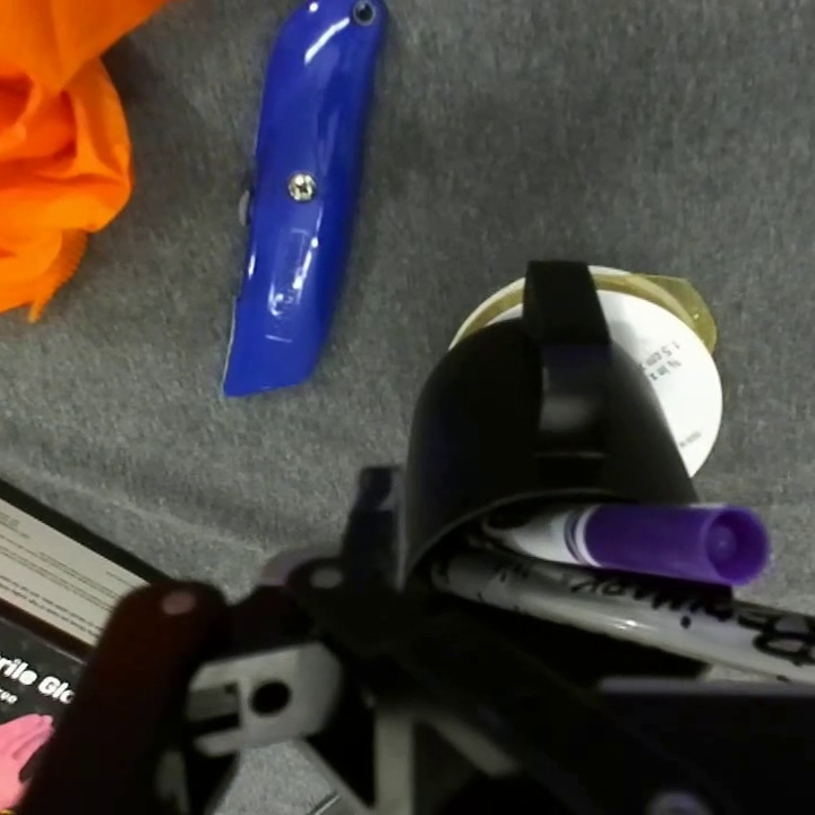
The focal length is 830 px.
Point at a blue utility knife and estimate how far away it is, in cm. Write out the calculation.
Position in the image: (329, 37)
Endpoints: (250, 189), (356, 206)
Apparent span = √((356 - 250)² + (206 - 189)²) = 107 px
Actual span ≈ 3.3 cm
Depth = focal length · actual span / apparent span = 830 · 3.3 / 107 = 25.6 cm
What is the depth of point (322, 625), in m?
0.106
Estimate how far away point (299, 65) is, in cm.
24.2
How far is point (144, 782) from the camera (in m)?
0.079
